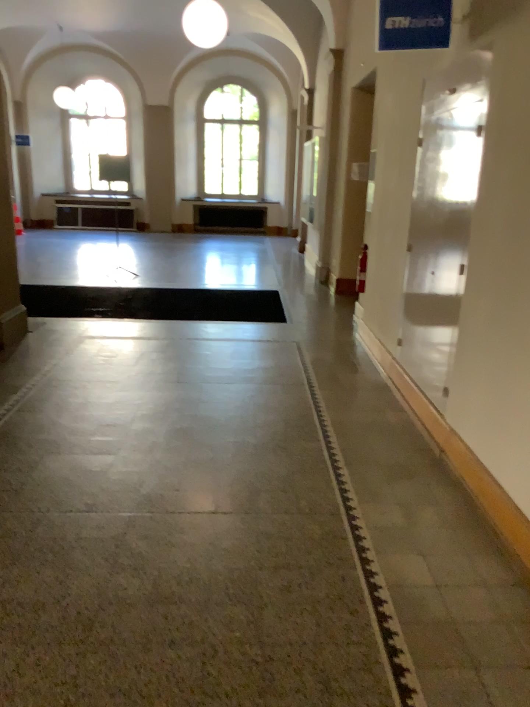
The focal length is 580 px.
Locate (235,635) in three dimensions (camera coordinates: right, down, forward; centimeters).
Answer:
(-10, 101, 204)

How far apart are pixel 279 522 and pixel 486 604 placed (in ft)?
3.05

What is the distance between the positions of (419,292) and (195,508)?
2.02 meters

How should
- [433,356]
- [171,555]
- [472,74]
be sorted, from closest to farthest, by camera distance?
1. [171,555]
2. [472,74]
3. [433,356]

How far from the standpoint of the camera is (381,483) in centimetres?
306

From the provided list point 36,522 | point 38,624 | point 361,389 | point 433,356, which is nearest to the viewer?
point 38,624

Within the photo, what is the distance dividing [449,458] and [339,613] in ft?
4.33

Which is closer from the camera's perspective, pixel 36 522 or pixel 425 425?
pixel 36 522

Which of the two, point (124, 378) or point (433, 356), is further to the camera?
point (124, 378)

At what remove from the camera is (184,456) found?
10.9ft

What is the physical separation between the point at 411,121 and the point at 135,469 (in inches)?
119

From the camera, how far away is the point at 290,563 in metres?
2.41

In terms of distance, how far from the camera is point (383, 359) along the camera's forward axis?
4711 millimetres

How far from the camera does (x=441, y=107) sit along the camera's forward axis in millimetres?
3457

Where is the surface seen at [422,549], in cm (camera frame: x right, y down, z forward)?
(69, 88, 253)

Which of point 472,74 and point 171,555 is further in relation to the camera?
point 472,74

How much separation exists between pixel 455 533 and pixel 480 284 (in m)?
1.19

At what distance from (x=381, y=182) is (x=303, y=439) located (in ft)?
7.47

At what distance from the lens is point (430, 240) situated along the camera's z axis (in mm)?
3641

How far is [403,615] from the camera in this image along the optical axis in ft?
7.02

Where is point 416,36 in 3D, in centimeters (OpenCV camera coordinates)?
(86, -175, 330)

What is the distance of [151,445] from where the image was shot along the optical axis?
135 inches

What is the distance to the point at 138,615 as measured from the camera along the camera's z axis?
211cm
